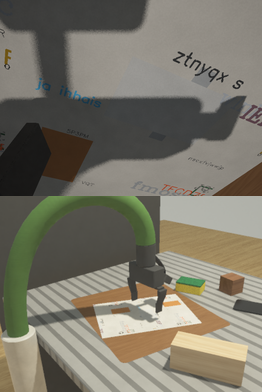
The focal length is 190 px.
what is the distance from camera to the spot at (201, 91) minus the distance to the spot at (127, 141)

-25 mm

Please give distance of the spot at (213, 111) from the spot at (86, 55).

80 mm

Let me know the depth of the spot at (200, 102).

109 mm

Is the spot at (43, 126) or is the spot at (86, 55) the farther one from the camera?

the spot at (43, 126)

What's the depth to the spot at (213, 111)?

113 mm

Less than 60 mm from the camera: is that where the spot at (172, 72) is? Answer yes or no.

no

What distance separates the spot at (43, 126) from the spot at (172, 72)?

88 mm

